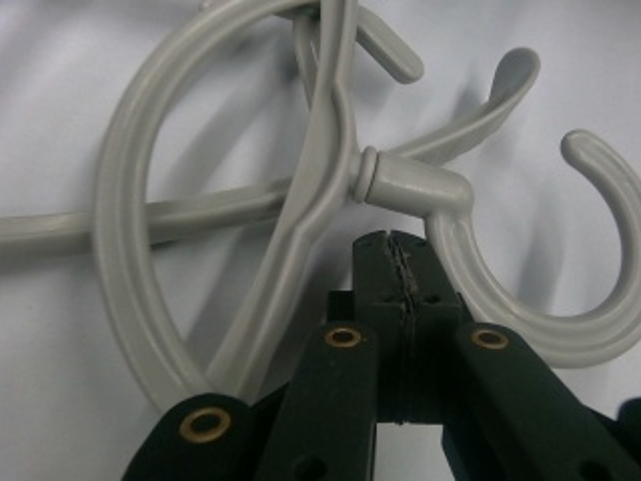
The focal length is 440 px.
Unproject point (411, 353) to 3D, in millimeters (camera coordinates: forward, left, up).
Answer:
(73, -16, -19)

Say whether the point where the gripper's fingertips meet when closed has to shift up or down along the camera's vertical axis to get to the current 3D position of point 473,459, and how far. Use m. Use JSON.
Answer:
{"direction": "down", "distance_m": 0.024}

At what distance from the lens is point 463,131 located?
0.132 metres

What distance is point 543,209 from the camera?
0.143 metres

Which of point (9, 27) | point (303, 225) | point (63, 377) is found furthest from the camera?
point (9, 27)

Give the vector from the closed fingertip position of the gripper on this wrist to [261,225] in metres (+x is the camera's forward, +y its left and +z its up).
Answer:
(0.010, 0.034, 0.012)

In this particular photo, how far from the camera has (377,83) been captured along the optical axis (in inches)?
5.92

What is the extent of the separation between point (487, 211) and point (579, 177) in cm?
4.3

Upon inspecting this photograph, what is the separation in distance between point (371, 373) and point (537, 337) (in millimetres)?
47

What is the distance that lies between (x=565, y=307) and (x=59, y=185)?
0.150m

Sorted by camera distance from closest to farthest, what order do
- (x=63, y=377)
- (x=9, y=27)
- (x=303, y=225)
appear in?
(x=303, y=225)
(x=63, y=377)
(x=9, y=27)

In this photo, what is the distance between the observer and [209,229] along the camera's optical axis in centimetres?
11.7

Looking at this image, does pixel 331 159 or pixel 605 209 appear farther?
pixel 605 209

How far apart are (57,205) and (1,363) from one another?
0.039 meters

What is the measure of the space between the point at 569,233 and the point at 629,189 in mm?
26

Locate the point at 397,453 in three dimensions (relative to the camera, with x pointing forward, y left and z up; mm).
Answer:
(107, -19, -53)

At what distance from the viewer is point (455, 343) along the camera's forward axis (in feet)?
0.219

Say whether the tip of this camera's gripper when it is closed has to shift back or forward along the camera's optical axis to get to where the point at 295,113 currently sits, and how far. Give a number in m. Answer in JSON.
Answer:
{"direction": "forward", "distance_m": 0.027}

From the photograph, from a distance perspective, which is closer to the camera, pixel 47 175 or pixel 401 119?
pixel 47 175

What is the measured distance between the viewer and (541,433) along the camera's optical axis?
0.157ft

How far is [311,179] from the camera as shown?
0.085 meters

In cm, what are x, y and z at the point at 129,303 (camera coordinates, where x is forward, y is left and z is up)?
(7.8, 3.3, -1.1)

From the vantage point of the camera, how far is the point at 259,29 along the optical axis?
0.149 m

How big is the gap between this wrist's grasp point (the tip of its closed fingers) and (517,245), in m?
0.052

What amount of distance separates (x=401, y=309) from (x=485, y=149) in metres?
0.098

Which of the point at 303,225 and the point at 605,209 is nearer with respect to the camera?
the point at 303,225

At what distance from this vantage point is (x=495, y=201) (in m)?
0.141
